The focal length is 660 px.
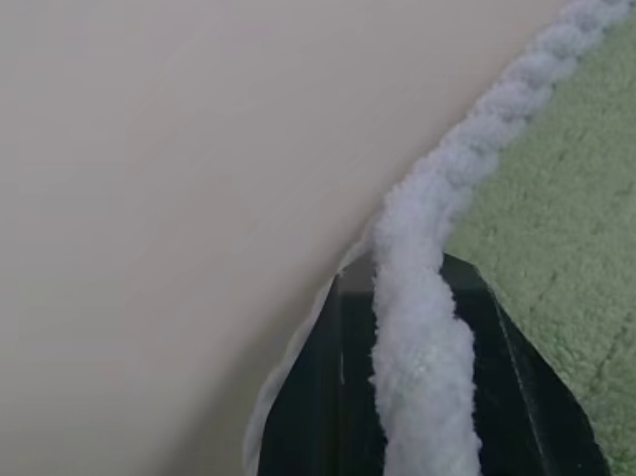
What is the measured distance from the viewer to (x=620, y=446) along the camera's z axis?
79 millimetres

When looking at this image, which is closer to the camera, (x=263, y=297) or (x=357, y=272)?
(x=357, y=272)

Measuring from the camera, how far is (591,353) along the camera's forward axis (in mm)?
86

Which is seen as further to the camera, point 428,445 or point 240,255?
point 240,255

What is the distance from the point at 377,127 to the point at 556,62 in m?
0.035

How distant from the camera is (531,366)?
6.6 centimetres

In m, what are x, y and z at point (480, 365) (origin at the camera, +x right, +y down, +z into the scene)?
(0.016, 0.013, 0.065)

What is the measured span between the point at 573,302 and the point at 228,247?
0.064 m

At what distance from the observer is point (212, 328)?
116 mm

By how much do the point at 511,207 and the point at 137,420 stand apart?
0.069 meters

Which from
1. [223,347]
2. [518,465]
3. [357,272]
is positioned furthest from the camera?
[223,347]

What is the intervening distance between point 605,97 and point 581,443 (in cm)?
6.9

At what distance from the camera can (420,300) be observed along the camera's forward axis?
70 mm

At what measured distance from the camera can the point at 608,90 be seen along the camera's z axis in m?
0.109

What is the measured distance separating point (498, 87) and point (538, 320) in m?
0.043

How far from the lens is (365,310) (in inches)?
2.81

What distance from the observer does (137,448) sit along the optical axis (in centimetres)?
10.4

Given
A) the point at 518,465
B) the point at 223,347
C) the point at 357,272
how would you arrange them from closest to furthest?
the point at 518,465 → the point at 357,272 → the point at 223,347

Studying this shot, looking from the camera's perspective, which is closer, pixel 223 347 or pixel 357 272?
pixel 357 272

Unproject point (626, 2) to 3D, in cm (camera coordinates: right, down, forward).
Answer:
(5.8, -4.5, 11.9)

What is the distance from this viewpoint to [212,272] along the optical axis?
124 millimetres

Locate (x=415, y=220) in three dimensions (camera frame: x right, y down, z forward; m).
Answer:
(0.013, -0.002, 0.085)

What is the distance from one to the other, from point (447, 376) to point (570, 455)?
13mm
